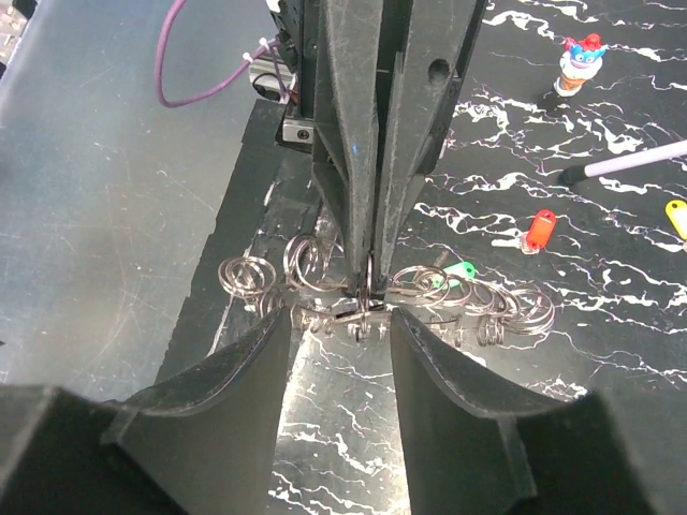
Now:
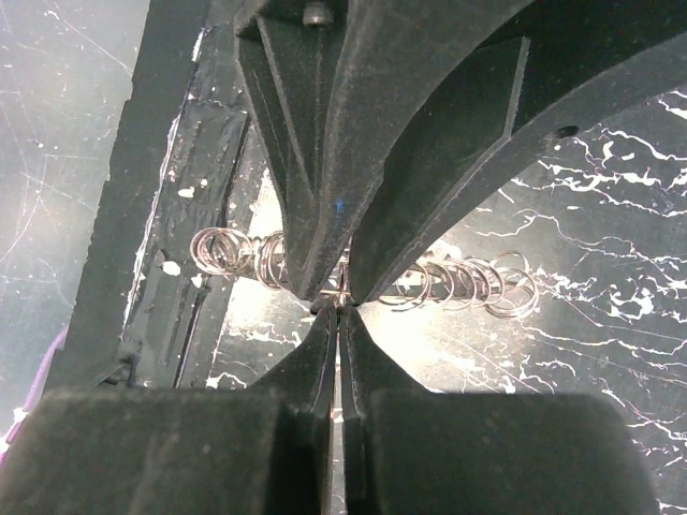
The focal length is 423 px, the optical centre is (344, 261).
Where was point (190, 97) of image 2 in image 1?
[260, 232]
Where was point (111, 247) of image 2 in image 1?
[184, 352]
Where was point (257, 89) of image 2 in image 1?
moved
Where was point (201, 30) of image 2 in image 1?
[272, 183]
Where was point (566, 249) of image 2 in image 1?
[580, 361]
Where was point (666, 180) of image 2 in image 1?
[662, 301]
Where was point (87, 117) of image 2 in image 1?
[178, 246]
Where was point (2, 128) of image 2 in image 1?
[112, 254]
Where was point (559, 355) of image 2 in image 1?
hidden
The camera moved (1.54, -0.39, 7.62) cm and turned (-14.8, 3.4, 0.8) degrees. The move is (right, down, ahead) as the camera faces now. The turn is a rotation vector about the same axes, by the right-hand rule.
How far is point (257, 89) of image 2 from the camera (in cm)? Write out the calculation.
Same point in image 1: it moved, so can't triangulate
Estimated depth ≈ 11.8 cm
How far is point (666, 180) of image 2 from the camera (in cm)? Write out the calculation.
Same point in image 1: (662, 301)
Lens distortion: small
With the camera's turn undone = (662, 301) rotated by (14.8, -3.4, -0.8) degrees = (627, 187)
Parallax in x = 627 - 666 = -39 px
Pixels from centre = 627 - 344 = 283 px
Depth = (focal length * move right - pixels from centre * move ahead) / parallax = (423 * 1.54 - 283 * 7.62) / (-39) = (651.42 - 2156.46) / (-39) = -1505.04 / (-39) = 38.6 cm
